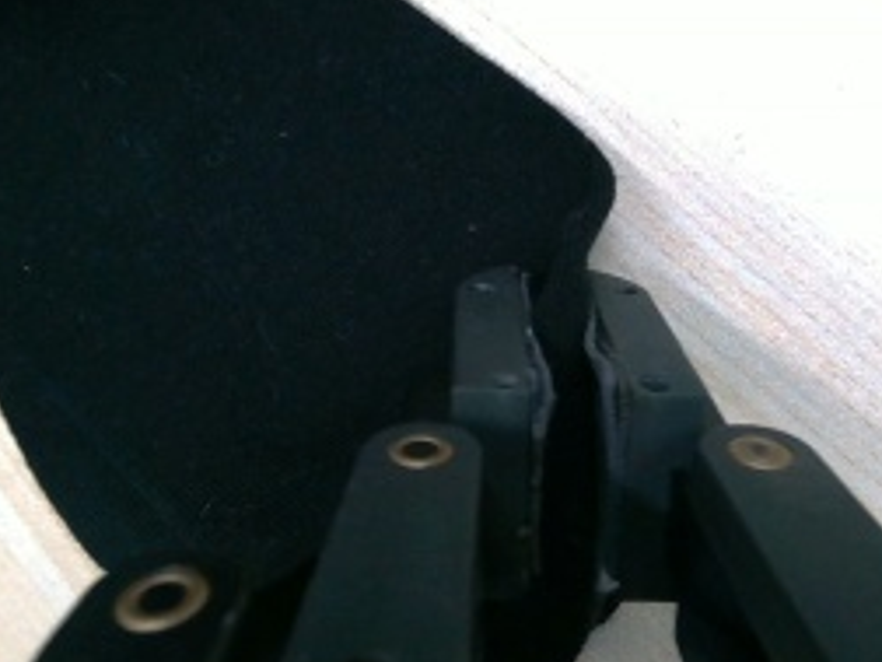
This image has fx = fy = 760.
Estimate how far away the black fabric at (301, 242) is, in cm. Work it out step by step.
Physical size ≈ 9.1 cm
Endpoints: (31, 460), (505, 78)
Apparent size = √((505 − 31)² + (460 − 78)²) = 609 px
Depth = focal length × physical size / apparent size = 760 × 9.1 / 609 = 11.4 cm
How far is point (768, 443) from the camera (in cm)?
6.4
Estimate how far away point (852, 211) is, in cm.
10.8
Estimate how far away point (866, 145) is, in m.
0.109
